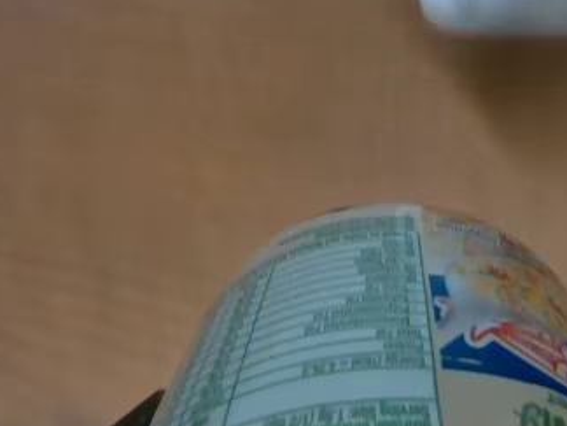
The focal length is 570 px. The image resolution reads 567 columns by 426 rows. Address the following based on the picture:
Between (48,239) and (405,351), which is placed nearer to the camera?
(405,351)

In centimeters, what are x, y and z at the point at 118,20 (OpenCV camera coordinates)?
(-7.5, -9.0, 28.1)

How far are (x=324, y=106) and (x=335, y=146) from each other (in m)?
0.018

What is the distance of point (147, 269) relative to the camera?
0.277m

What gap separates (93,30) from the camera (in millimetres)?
286

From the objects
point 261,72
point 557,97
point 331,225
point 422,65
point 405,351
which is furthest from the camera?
point 261,72

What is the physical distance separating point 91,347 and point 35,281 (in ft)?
0.146

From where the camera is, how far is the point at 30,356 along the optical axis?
0.995 ft

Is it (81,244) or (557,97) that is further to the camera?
(81,244)

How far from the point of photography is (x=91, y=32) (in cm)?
28.7

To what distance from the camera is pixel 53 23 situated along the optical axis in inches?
11.62

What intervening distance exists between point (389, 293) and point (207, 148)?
7.91 inches

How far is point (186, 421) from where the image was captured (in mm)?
69

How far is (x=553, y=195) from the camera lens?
0.677 ft

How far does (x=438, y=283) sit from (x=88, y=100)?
0.249 metres

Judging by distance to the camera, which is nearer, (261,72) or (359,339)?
(359,339)

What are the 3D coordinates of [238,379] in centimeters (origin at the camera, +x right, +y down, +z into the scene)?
(-0.5, 2.0, 6.9)

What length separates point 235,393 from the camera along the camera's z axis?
0.067 m

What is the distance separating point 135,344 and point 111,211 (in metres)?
0.064

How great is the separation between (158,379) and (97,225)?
0.078 metres

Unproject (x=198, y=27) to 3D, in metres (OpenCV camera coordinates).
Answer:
(-0.037, -0.083, 0.265)

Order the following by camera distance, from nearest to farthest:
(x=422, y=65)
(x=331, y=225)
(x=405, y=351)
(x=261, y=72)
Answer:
(x=405, y=351)
(x=331, y=225)
(x=422, y=65)
(x=261, y=72)

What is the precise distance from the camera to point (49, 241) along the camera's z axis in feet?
0.977
